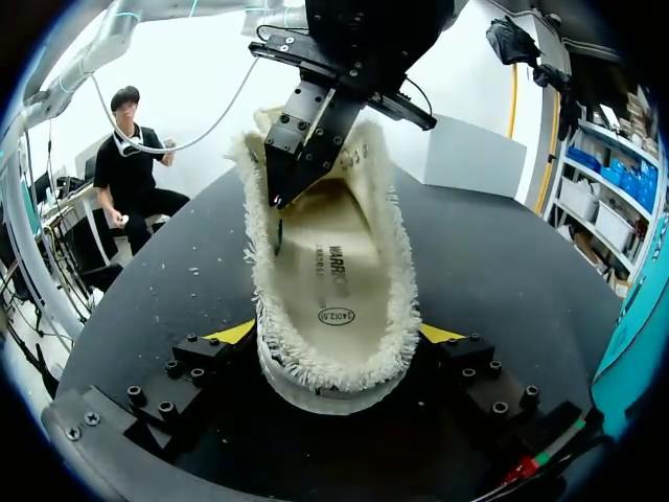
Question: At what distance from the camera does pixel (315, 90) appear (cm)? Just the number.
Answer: 11.4

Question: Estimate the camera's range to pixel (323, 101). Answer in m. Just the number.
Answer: 0.117

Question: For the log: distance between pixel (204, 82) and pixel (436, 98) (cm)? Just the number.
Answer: 162.0

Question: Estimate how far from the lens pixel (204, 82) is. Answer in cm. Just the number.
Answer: 96.4

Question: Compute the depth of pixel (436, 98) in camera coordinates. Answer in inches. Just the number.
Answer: 47.2

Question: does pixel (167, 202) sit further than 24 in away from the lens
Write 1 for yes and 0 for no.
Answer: 1

